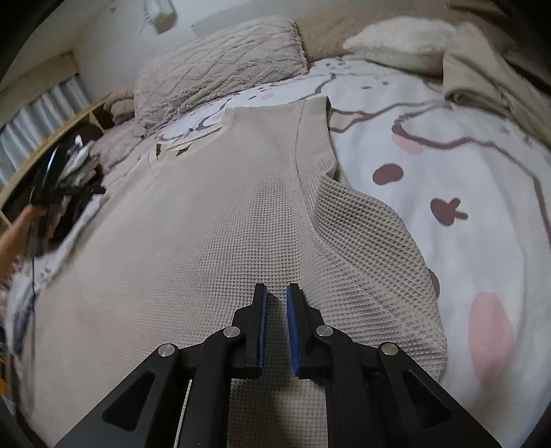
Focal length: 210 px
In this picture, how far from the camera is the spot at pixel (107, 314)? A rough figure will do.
About 5 inches
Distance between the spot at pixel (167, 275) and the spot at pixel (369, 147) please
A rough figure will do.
About 8 inches
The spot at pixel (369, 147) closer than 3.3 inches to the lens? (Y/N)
N
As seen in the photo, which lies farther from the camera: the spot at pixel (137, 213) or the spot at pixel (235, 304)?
The spot at pixel (137, 213)
